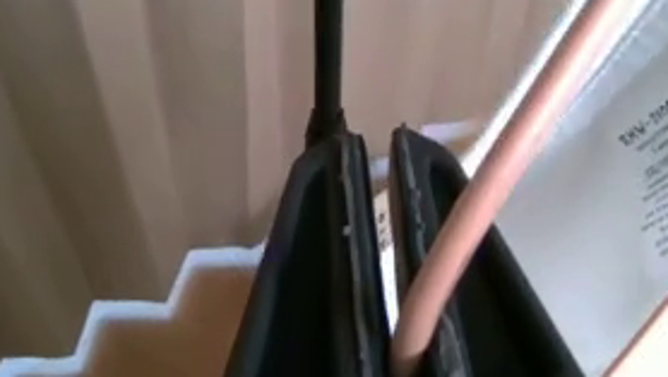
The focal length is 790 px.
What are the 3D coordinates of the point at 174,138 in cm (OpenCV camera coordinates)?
(-24.5, -7.7, 118.8)

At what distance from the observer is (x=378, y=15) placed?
1227 millimetres

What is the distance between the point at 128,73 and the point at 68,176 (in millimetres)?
186

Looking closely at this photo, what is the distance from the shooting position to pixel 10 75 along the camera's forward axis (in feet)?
3.117

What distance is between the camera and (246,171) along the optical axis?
4.381ft

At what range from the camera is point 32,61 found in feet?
3.135

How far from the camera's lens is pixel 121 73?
3.441ft

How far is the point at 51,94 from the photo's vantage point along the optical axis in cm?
100.6

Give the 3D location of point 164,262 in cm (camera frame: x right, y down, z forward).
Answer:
(-30.5, 13.3, 139.5)

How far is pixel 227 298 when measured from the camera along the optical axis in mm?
1511

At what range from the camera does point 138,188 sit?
122.2 centimetres

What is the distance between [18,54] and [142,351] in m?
0.678

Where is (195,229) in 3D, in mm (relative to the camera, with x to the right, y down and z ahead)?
(-245, 72, 1375)

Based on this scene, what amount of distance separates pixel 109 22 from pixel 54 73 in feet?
0.317

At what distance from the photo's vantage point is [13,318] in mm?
1251
